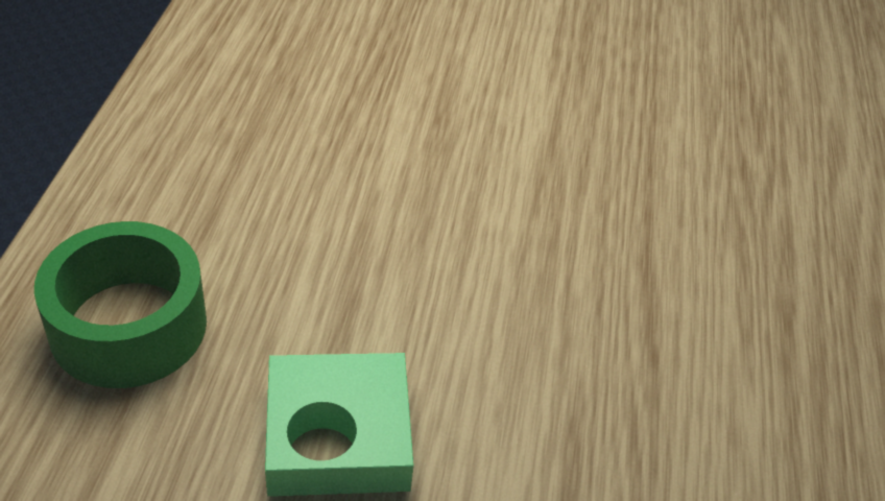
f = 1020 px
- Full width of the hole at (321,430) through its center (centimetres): 4.1
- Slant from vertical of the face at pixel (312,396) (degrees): 90
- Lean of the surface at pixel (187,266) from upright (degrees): 90
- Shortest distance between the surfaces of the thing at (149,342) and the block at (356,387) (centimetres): 5.5
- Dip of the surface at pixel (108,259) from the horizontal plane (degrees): 90
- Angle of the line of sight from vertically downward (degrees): 44
